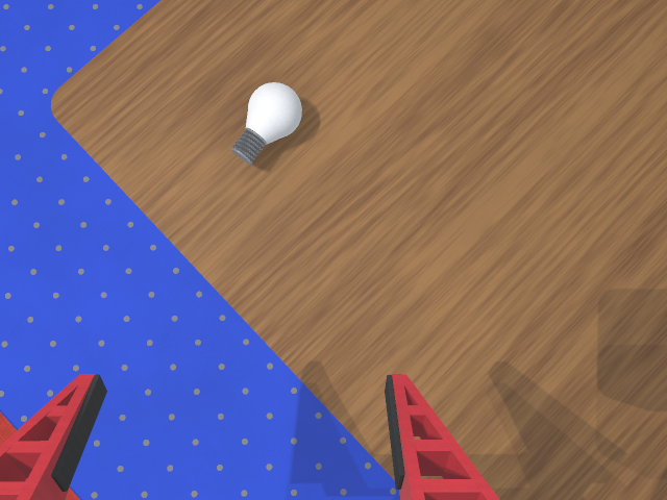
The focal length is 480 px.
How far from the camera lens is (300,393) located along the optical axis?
22.0cm

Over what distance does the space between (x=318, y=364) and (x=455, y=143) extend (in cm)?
12.4

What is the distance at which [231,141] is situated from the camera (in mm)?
234

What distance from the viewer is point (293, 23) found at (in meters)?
0.241

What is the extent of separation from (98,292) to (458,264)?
16.9 centimetres

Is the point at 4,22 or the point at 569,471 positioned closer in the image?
the point at 569,471

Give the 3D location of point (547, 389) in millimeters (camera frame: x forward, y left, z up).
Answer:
(221, -98, -64)

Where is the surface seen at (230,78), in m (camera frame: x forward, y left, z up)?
(0.237, 0.051, 0.084)

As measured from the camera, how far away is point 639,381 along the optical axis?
222 millimetres

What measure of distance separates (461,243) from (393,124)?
6.6cm

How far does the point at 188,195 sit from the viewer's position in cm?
23.0

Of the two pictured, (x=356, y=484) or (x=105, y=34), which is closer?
(x=356, y=484)

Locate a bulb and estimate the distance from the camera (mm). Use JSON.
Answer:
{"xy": [268, 119], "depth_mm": 212}

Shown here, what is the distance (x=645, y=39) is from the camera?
9.53 inches

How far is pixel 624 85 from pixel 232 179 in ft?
0.651

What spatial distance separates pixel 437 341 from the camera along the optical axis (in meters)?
0.223

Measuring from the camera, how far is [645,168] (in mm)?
234

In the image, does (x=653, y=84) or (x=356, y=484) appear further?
(x=653, y=84)
